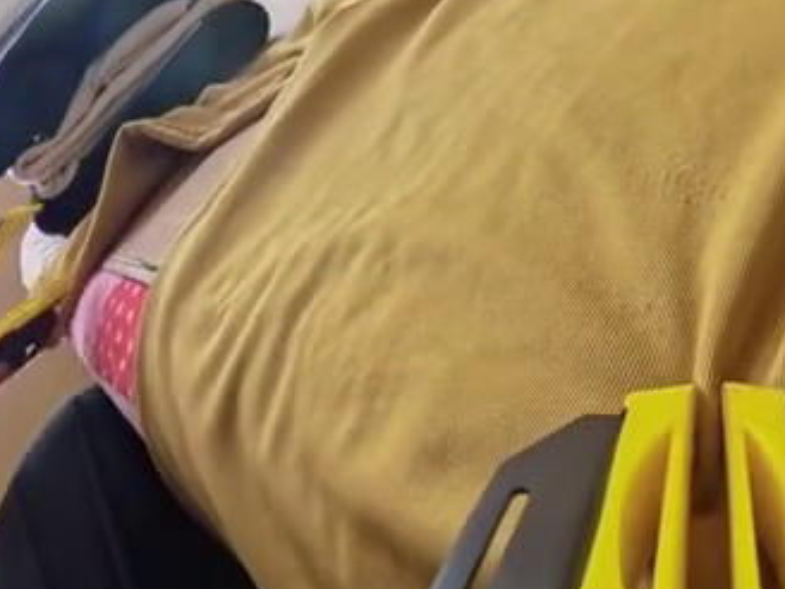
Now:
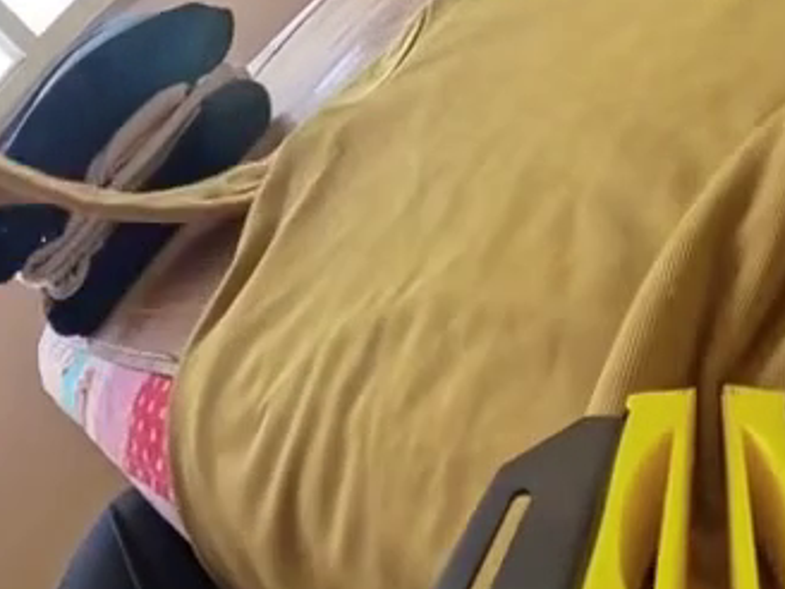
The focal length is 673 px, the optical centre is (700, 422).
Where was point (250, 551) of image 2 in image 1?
[193, 450]
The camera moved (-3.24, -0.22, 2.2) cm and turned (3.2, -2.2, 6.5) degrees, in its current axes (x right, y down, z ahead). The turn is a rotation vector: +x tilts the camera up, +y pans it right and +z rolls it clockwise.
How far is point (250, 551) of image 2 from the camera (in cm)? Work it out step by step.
In image 1: (193, 450)
Lens distortion: too large to triangulate
Depth by eye ≈ 29.5 cm
